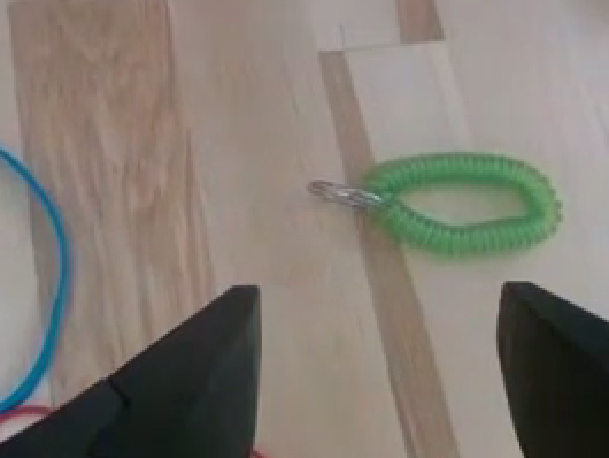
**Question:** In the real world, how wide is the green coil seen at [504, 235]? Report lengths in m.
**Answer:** ~0.032 meters.

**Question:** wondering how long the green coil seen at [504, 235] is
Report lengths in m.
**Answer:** ~0.056 meters.

